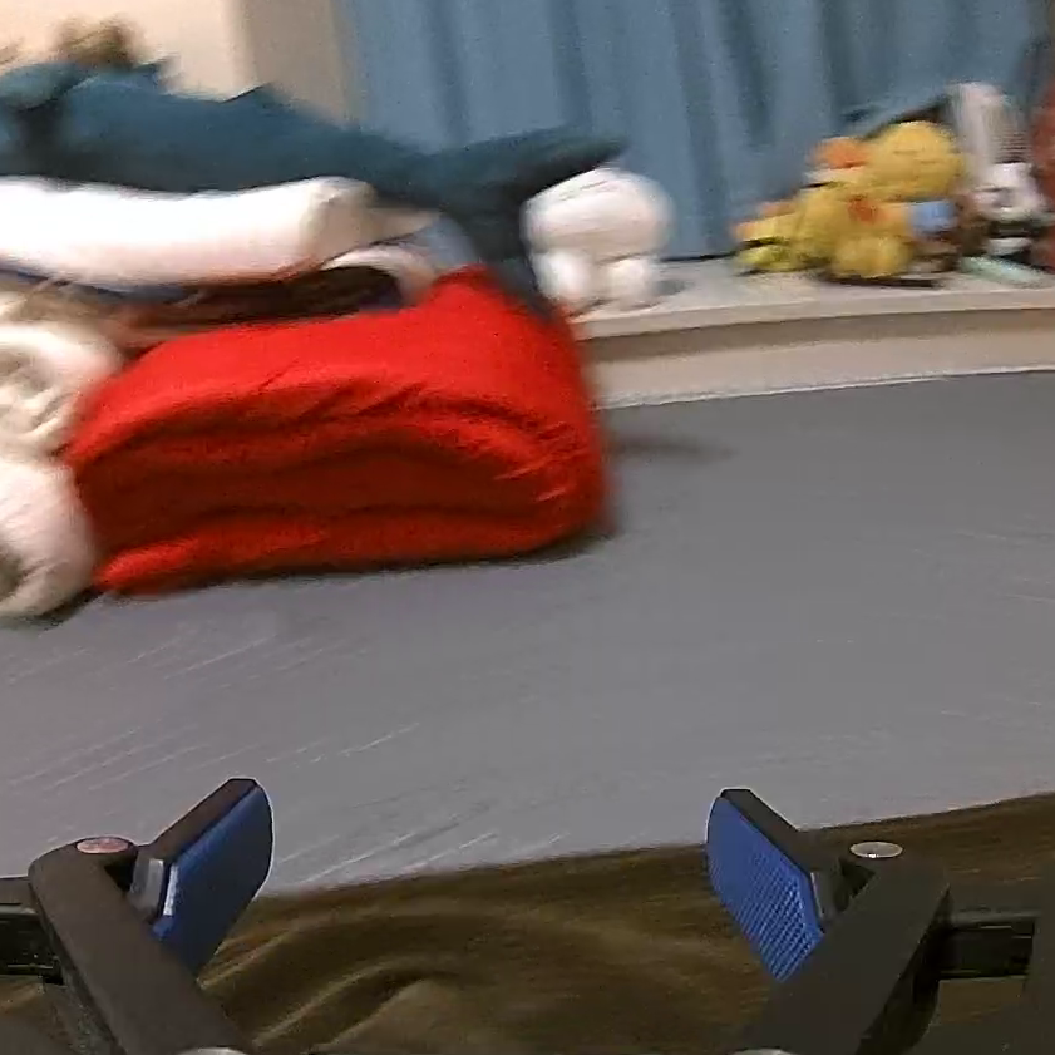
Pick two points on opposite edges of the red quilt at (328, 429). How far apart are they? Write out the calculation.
True size ≈ 28.0 cm
Edges: (303, 321), (361, 567)
Size in pixels = √((361 − 303)² + (567 − 321)²) = 253 px
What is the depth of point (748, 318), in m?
1.38
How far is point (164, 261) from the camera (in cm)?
101.3
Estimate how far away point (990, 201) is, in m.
1.36
